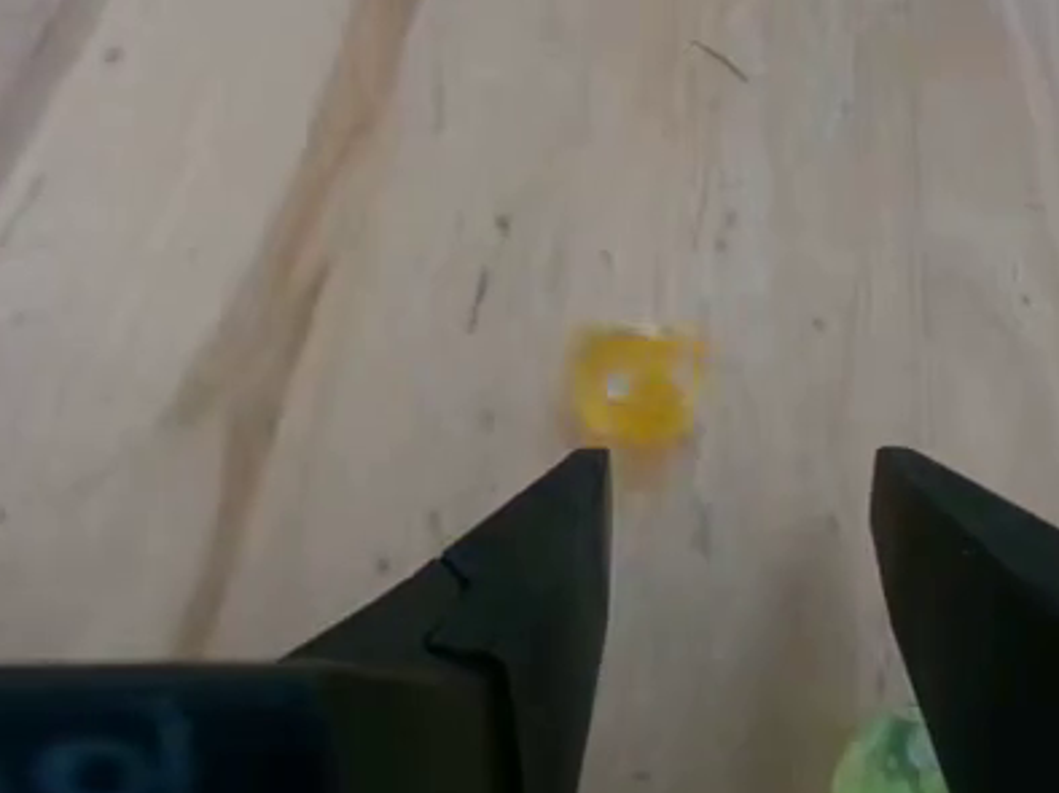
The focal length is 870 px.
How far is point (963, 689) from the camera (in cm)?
8.0
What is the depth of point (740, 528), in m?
0.120
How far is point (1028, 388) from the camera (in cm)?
13.9
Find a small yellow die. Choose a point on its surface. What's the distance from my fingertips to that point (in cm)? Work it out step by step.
Where the fingertips would meet: pixel (738, 480), depth: about 10.9 cm
Small yellow die: pixel (635, 388), depth: about 12.7 cm
Ahead = object depth - fingertip depth = 12.7 - 10.9 = 1.8 cm
Right of the fingertips: about -1.3 cm
Down from the fingertips: about -1.0 cm
Total distance = sqrt(ahead^2 + right^2 + down^2) = sqrt(1.8^2 + (-1.3)^2 + (-1.0)^2) = 2.4 cm
